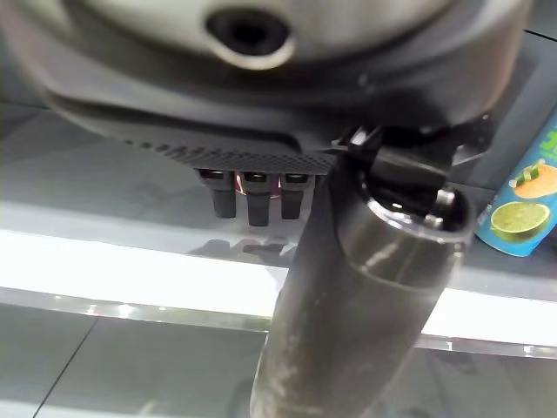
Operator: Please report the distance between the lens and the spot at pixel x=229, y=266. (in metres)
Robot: 0.163 metres.
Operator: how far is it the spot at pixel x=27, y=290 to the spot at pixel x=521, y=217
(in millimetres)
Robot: 384 millimetres.
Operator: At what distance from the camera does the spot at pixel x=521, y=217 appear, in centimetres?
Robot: 25.2 centimetres.
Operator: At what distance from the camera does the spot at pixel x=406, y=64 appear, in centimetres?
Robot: 4.5 centimetres.
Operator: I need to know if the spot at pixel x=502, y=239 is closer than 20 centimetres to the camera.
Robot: No.
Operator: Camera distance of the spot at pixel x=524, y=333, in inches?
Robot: 6.8 inches.
